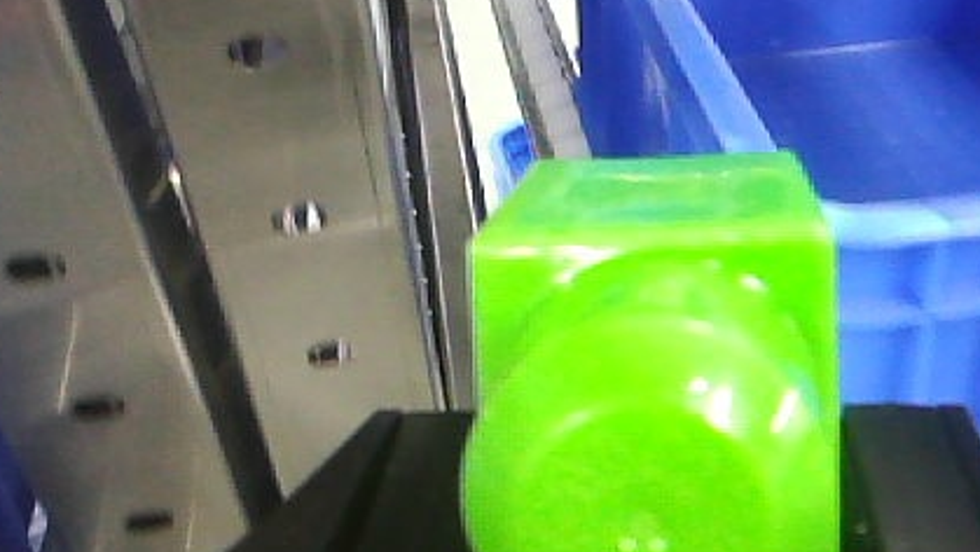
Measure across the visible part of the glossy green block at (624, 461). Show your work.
Real size ≈ 3.0 cm
Opposite edges: (464, 461), (838, 461)
Apparent size = 838 - 464 = 374 px
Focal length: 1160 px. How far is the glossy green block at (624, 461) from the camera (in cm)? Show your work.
Distance = focal length × real size / apparent size = 1160 × 3.0 / 374 = 9.3 cm
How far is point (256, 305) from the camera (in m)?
0.291
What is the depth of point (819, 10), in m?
0.704
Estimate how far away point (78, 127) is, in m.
0.249
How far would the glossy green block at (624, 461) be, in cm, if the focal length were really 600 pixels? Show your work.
Distance = focal length × real size / apparent size = 600 × 3.0 / 374 = 4.8 cm
